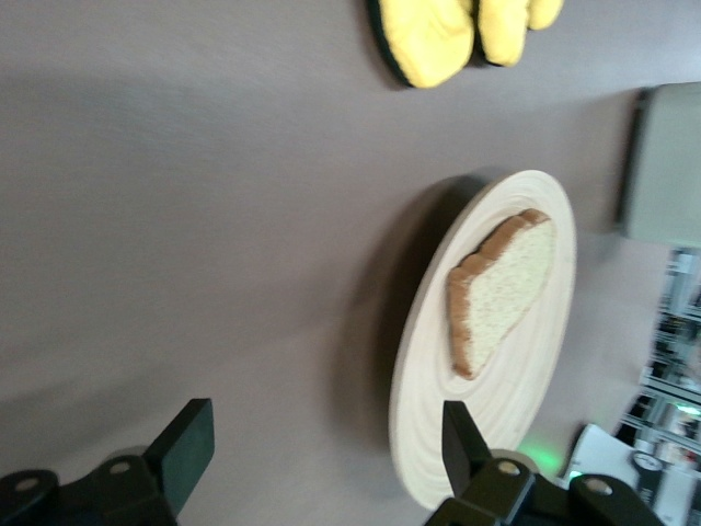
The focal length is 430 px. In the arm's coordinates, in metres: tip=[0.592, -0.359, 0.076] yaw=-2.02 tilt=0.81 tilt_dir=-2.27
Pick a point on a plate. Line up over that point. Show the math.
Plate: at (502, 399)
Going straight down, the gripper lands at: (217, 357)
Offset right in the image ≈ 0.302 m
Offset up in the image ≈ -0.156 m
Image right, in the arm's axes = (cos(yaw), sin(yaw)) = (cos(-2.02), sin(-2.02)) = (-0.434, -0.901)
Image up, in the arm's axes = (-sin(yaw), cos(yaw)) = (0.901, -0.434)
Move = offset right × image right + offset up × image up = 0.302 × (-0.434, -0.901) + (-0.156) × (0.901, -0.434) = (-0.272, -0.204) m
Goal = tip + move = (0.592, -0.359) + (-0.272, -0.204) = (0.320, -0.563) m
Length of the move = √((-0.272)² + (-0.204)²) = 0.340 m
Already lined up (within 0.02 m)? 0.340 ≥ 0.02, so no
